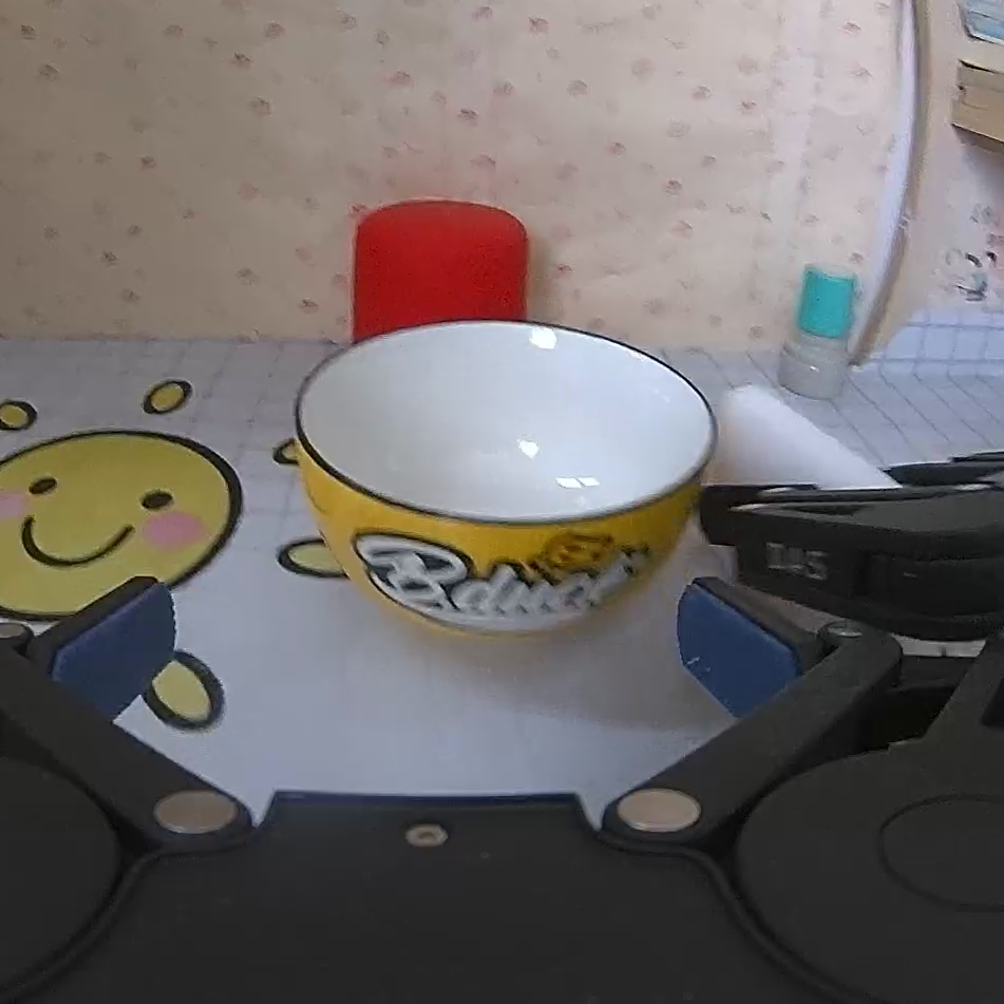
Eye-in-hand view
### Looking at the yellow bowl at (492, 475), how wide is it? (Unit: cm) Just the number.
9.4

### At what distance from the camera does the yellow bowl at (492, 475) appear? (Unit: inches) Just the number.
9.9

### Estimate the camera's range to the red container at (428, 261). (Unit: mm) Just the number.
319

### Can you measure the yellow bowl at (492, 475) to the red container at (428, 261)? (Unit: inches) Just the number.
4.2

